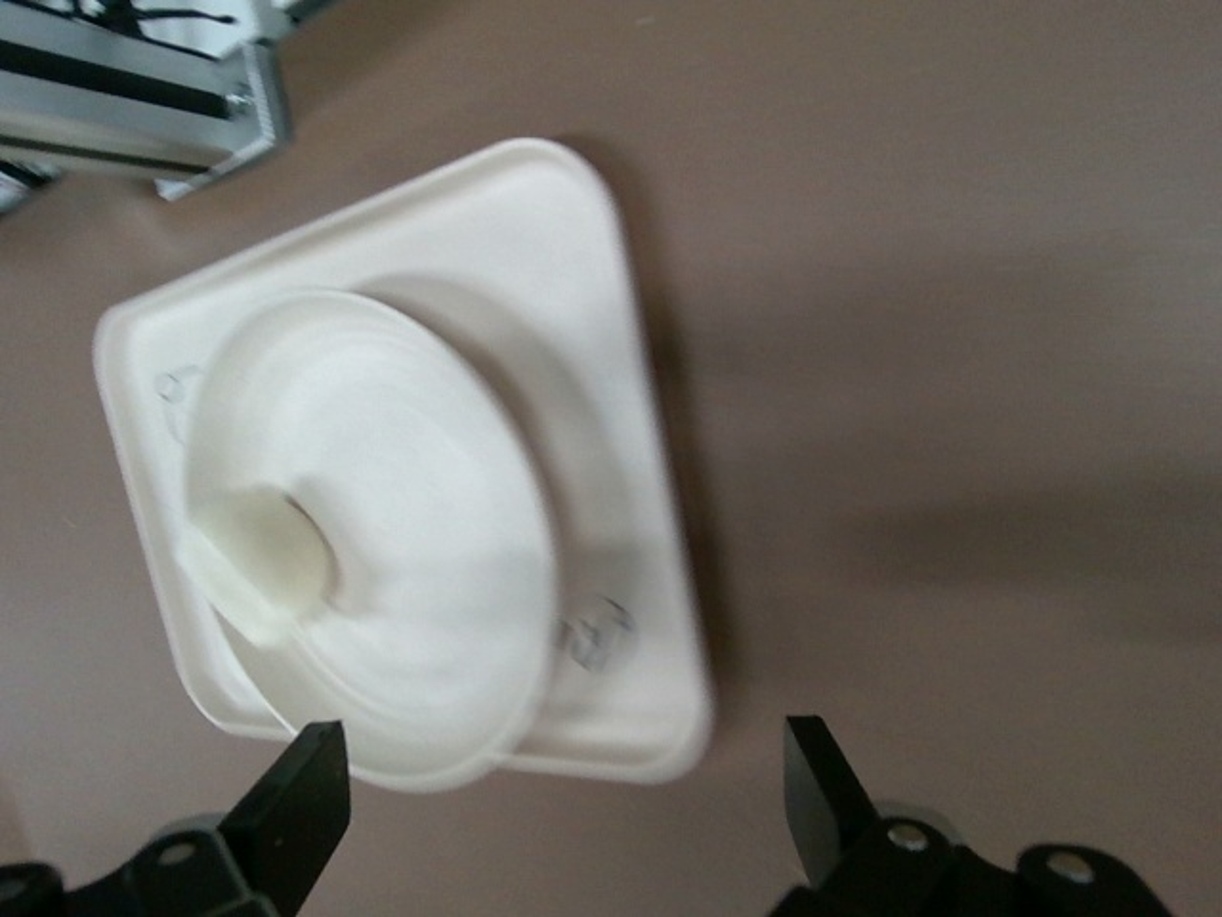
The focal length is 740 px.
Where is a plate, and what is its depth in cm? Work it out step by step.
Position in the image: (411, 480)
Endpoints: (298, 291), (455, 784)
Apparent size = sqrt((455 - 298)^2 + (784 - 291)^2) = 517 px
True size ≈ 21.3 cm
Distance = focal length * true size / apparent size = 740 * 21.3 / 517 = 30.5 cm
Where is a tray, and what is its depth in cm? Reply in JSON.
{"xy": [611, 344], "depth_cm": 25.2}
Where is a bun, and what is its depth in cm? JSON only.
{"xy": [268, 558], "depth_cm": 30.6}
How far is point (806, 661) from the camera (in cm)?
24.4
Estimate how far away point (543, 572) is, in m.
0.281
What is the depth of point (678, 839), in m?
0.283
